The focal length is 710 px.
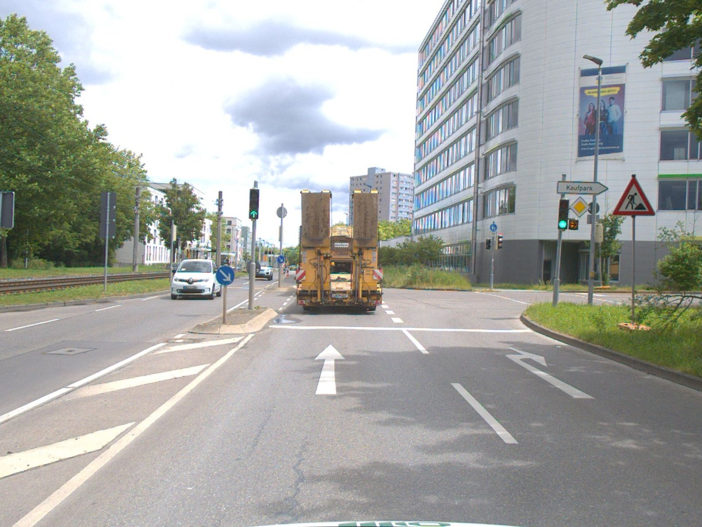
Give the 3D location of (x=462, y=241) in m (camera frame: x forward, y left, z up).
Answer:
(70.70, -11.10, 2.09)

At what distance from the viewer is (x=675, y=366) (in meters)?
10.0

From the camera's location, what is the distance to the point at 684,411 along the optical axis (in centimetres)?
762

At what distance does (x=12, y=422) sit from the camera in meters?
6.70

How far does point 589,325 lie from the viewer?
50.9 feet

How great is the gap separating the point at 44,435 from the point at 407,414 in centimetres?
341

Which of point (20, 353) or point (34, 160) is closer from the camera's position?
point (20, 353)

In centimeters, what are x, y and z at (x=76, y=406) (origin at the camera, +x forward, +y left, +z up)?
(752, 290, -144)

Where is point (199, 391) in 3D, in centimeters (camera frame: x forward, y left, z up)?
(839, 179, -143)

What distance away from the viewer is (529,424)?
688 centimetres

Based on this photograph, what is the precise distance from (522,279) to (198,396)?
49187mm

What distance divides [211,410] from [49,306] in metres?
16.7

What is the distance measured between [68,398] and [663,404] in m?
6.68

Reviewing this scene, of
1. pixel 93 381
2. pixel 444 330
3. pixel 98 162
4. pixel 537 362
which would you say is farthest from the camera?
pixel 98 162

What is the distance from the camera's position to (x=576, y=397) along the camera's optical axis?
8317 mm

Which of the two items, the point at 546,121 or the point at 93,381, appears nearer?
the point at 93,381

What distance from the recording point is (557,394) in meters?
8.51

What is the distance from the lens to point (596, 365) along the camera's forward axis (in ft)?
36.1

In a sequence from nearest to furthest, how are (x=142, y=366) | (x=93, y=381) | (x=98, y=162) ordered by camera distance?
(x=93, y=381) → (x=142, y=366) → (x=98, y=162)

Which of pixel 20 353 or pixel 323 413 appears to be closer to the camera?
pixel 323 413

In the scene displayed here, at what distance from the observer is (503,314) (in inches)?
843

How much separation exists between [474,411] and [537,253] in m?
48.2

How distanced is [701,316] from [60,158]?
46.8m
